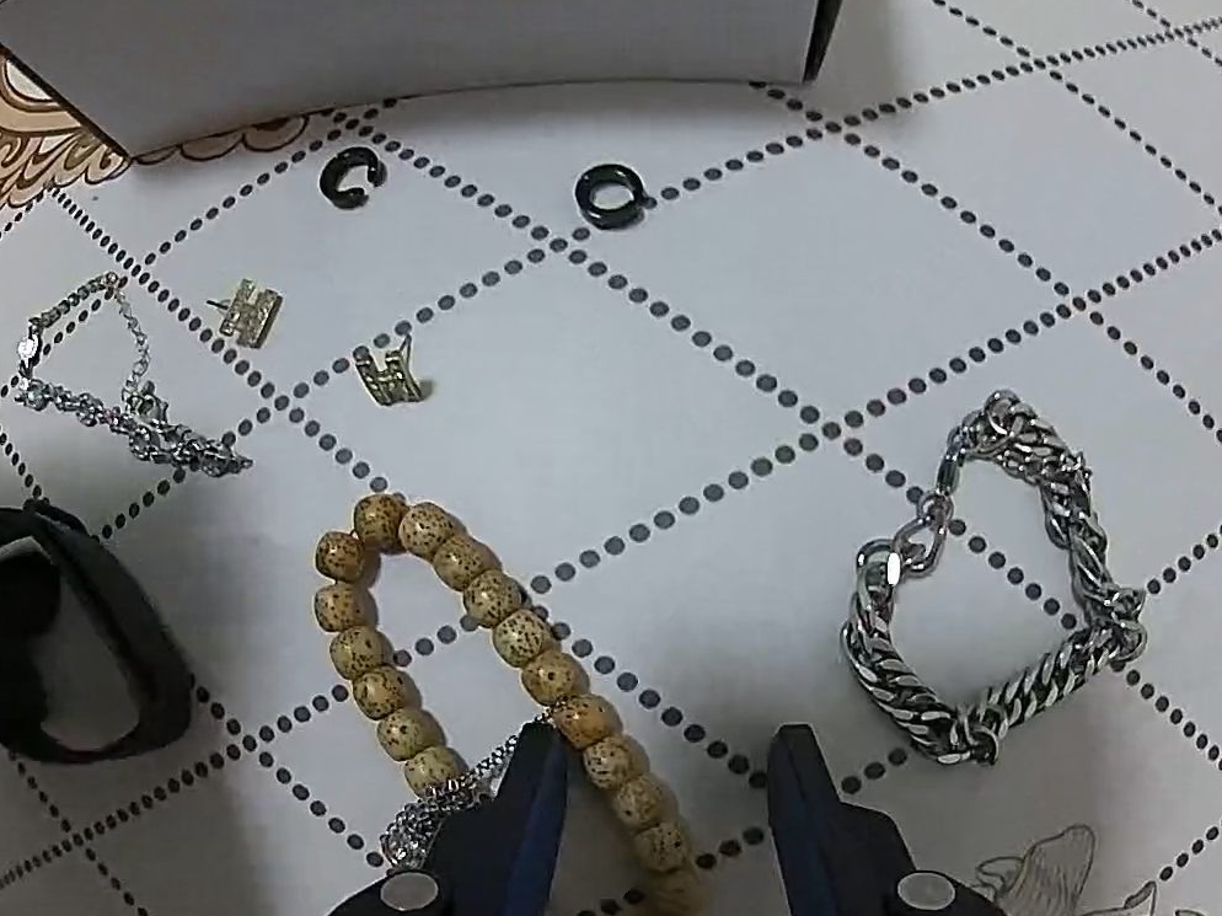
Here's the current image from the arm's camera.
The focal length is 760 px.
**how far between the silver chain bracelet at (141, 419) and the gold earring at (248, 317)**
3.4 cm

